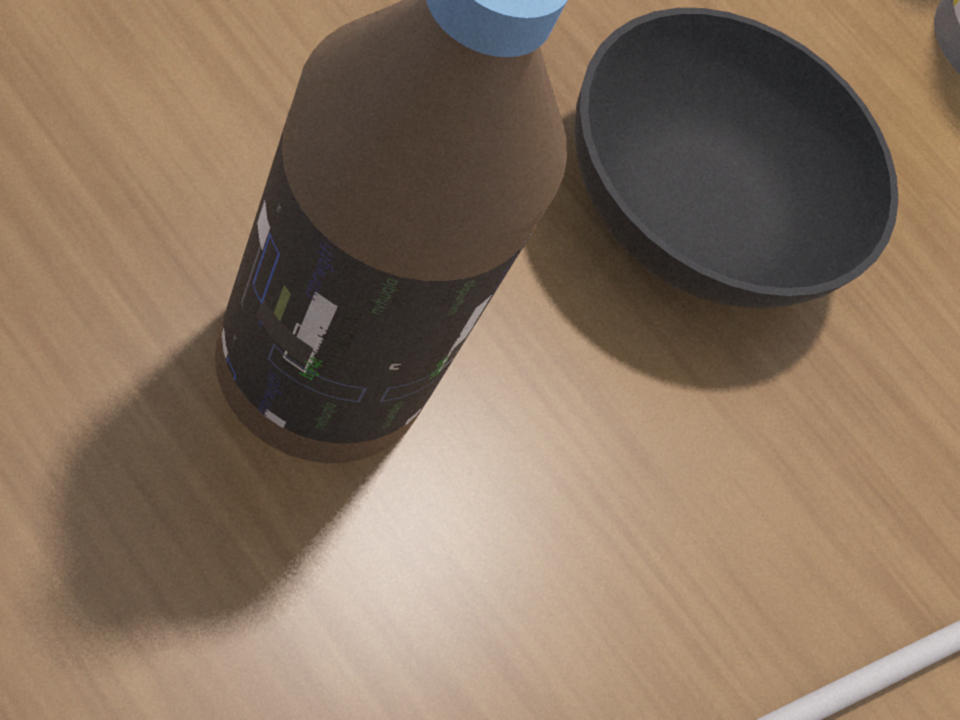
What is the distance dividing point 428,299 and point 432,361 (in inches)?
1.63

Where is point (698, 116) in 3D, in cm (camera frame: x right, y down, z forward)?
(8.4, -9.4, 55.8)

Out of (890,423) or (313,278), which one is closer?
(313,278)

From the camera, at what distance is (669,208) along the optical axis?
0.537 meters

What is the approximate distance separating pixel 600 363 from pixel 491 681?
122mm

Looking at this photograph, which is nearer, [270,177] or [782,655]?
[270,177]

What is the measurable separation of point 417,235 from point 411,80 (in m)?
0.037

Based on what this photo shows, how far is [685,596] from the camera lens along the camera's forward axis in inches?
18.37

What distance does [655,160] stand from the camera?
0.546 meters

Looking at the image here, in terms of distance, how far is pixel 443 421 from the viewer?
470 millimetres

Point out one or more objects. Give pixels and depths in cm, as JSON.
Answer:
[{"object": "bottle", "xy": [389, 220], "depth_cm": 33.8}]

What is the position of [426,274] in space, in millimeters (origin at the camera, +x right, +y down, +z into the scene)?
(-13, -21, 354)

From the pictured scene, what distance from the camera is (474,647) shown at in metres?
0.436

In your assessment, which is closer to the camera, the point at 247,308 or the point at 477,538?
the point at 247,308

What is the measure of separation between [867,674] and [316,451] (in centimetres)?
19.1

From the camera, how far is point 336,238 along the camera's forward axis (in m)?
0.351

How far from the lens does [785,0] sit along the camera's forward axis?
618mm

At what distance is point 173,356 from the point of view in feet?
1.479
